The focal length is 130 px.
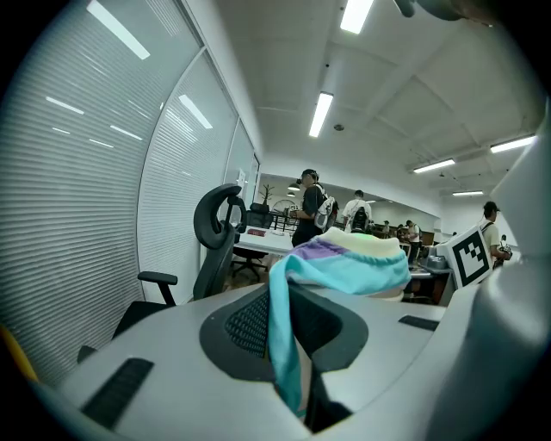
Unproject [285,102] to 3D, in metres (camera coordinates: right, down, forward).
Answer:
(0.190, -2.600, 2.323)

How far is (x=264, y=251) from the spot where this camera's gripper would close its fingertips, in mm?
1146

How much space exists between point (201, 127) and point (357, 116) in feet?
10.789

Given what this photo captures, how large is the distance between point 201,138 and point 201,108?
26.2cm

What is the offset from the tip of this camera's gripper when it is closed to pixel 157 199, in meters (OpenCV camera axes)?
(-0.803, -0.187, 0.569)

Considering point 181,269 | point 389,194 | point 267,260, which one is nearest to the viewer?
point 181,269

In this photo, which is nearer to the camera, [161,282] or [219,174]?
[161,282]

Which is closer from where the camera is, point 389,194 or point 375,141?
point 375,141

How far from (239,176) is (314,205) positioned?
54.86 inches

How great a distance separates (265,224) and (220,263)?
1.969 metres

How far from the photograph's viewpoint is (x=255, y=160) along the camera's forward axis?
297.5 centimetres

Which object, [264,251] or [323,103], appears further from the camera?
[323,103]

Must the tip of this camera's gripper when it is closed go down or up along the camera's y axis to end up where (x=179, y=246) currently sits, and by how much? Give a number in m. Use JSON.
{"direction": "down", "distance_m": 0.186}

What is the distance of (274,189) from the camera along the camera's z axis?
386.9 cm

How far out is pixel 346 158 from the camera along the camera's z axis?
3392 millimetres

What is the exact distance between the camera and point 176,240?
3.020 ft

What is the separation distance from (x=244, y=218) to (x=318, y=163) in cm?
369.0

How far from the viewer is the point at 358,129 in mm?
2677

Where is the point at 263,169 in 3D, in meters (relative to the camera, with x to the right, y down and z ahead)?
(-0.399, -1.450, 3.599)

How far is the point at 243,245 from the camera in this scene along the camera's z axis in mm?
1228

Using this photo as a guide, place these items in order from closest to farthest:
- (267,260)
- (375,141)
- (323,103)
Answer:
(323,103)
(267,260)
(375,141)

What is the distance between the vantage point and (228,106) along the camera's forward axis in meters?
1.193

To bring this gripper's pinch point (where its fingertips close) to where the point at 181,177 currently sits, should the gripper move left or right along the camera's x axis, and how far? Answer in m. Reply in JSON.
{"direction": "left", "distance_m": 0.760}

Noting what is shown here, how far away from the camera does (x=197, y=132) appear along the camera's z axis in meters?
0.886

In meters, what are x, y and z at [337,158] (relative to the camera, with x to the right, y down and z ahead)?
(1.766, -1.780, 3.423)

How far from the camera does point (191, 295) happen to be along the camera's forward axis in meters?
1.165

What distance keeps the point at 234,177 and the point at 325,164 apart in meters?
2.762
